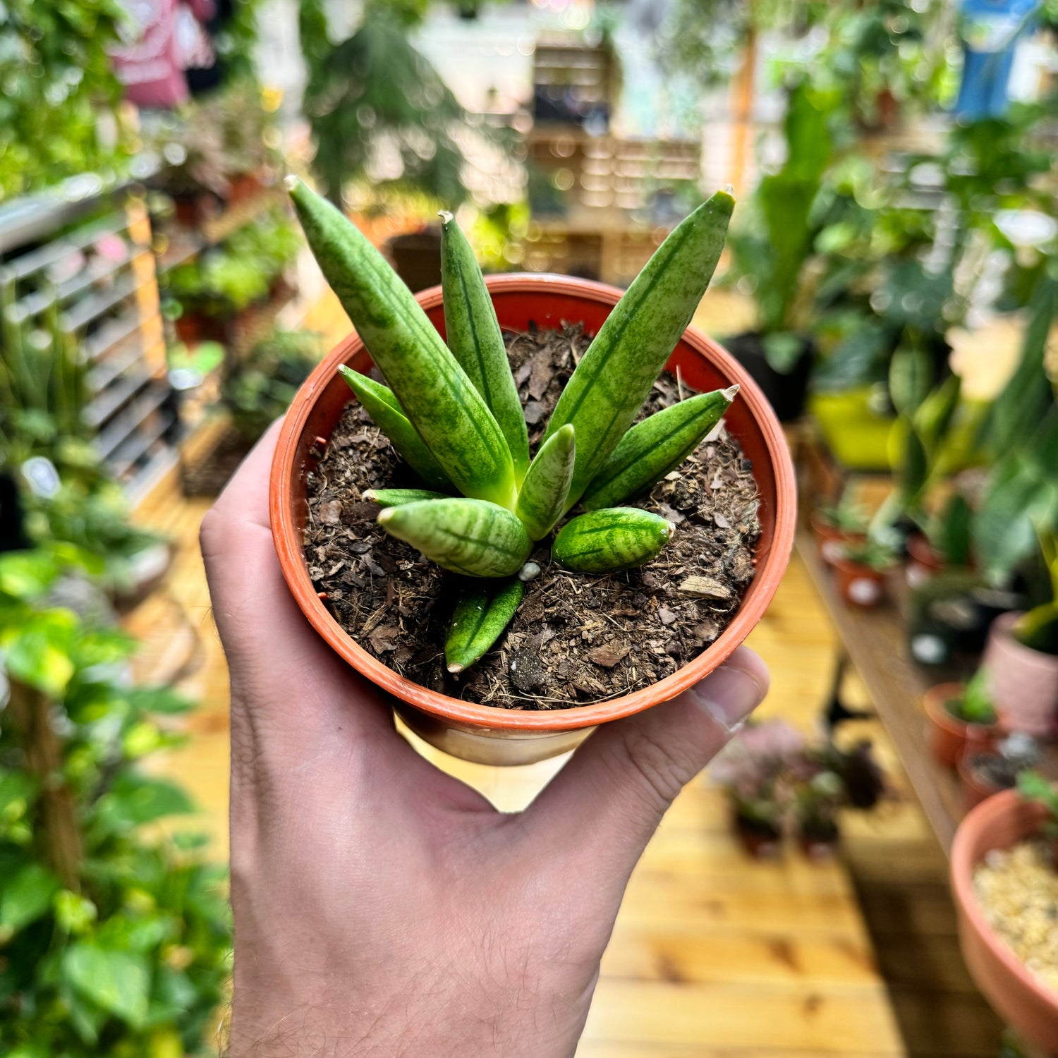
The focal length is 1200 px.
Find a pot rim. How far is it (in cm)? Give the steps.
Location: (531, 717)
Endpoints: (277, 544), (793, 531)
Apparent span = √((793 − 277)² + (544 − 531)²) = 516 px
Actual span ≈ 9.9 cm
Depth = focal length × actual span / apparent span = 1200 × 9.9 / 516 = 23.0 cm
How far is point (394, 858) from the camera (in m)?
0.242
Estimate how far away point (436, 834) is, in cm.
25.4
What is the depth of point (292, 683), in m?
0.243
